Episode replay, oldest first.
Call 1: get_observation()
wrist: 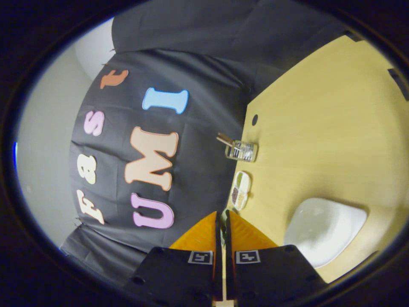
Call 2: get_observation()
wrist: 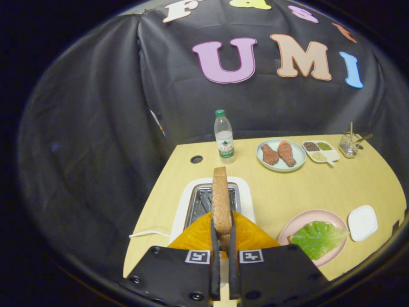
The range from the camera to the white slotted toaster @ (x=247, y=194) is 19.4 centimeters.
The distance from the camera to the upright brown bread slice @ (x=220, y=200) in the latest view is 11.8 centimeters.
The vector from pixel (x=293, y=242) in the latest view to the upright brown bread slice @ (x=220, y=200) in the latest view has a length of 25.8 centimeters.
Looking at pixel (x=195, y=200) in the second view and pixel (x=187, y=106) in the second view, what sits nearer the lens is pixel (x=195, y=200) in the second view.
